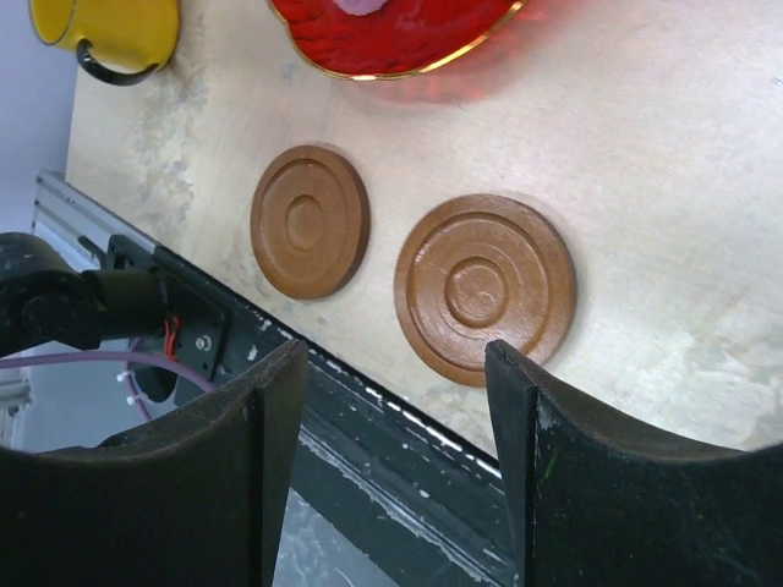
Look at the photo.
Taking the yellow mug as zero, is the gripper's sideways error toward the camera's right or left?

Right

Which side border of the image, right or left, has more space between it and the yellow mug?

Right

